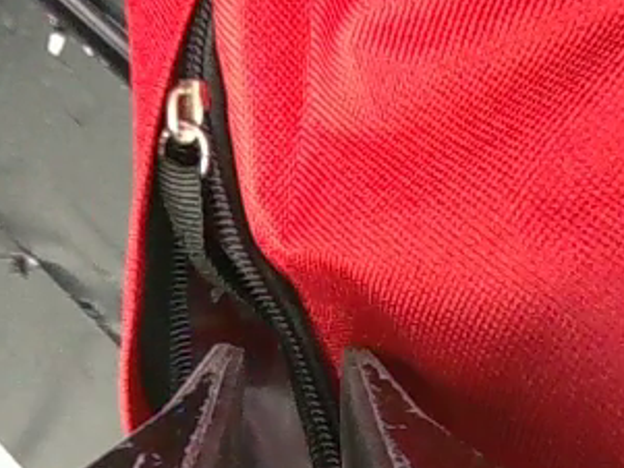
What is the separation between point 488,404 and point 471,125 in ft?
0.160

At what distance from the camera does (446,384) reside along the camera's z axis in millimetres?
141

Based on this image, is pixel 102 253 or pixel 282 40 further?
pixel 102 253

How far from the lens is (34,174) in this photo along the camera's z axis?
0.236m

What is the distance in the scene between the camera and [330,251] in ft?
0.454

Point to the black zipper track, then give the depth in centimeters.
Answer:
(253,276), 15.2 centimeters

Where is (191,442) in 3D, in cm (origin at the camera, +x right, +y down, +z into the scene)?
(-1.5, 2.6, 10.2)

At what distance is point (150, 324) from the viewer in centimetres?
16.1

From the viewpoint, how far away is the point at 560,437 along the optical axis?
139 mm

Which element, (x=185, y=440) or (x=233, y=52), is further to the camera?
(x=233, y=52)

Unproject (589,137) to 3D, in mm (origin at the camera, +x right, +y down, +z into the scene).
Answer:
(42, -15, 124)

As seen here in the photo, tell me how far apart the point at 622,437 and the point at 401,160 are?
60 mm

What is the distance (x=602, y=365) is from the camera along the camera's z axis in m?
0.133

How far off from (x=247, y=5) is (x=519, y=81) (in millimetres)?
48

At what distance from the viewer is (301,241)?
140mm

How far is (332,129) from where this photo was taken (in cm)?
13.7

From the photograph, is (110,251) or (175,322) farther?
(110,251)

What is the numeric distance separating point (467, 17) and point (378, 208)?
3.3 centimetres
